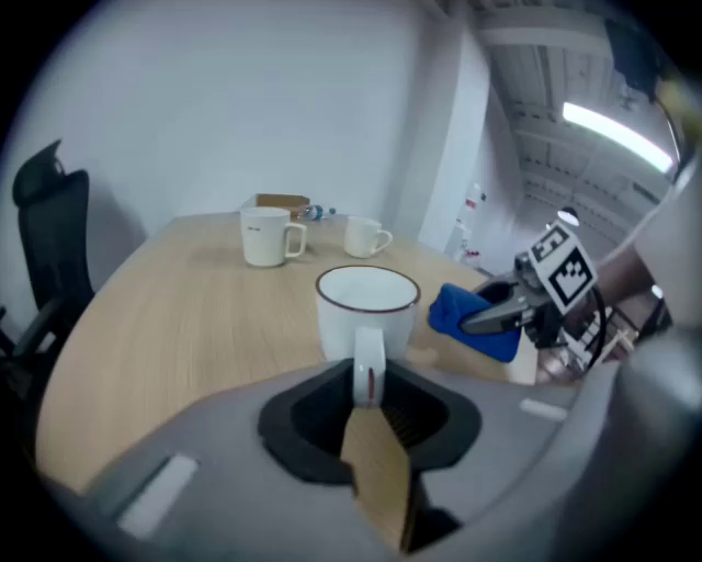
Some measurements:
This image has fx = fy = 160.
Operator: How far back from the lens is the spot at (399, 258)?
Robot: 18.4 inches.
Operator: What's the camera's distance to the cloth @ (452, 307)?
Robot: 8.3 inches.
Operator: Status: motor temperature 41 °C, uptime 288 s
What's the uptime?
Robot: The uptime is 288 s.
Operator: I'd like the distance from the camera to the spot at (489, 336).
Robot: 7.4 inches.
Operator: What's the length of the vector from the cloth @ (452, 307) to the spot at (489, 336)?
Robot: 2.8 inches.
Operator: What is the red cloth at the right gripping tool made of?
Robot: The cloth there is blue, not red.
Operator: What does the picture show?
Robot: A gripper holds a white mug by its handle over a wooden table with two other mugs, while another gripper holds a blue cloth.
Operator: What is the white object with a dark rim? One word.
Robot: Mug
